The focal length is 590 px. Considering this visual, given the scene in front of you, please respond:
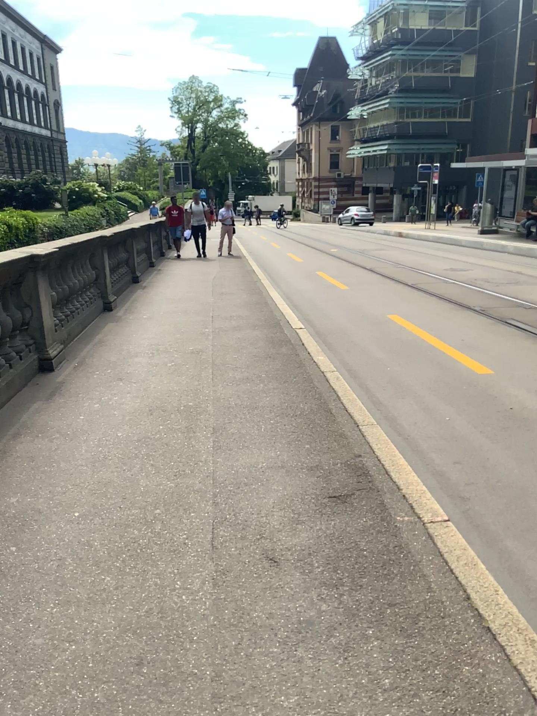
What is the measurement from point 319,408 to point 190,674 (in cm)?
262

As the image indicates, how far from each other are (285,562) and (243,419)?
1.68 m

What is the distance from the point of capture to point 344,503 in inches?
118

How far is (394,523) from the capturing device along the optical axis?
2805 millimetres

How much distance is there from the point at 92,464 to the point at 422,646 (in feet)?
6.83

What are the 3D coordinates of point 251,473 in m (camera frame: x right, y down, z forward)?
(-0.09, 0.69, 3.33)

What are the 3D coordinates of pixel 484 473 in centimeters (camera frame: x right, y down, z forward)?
(128, 72, 350)

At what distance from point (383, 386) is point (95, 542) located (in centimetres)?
298

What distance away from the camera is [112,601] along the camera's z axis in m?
2.25

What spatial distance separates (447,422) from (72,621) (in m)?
2.99

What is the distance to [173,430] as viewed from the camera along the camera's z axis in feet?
12.8

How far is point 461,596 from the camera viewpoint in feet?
7.55

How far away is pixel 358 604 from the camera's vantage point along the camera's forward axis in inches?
88.0

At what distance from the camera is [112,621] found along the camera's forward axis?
214cm

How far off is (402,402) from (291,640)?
2.86 meters

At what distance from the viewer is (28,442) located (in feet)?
12.1

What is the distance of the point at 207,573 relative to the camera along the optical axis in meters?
2.43

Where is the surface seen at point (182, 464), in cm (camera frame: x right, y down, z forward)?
(-49, 66, 342)
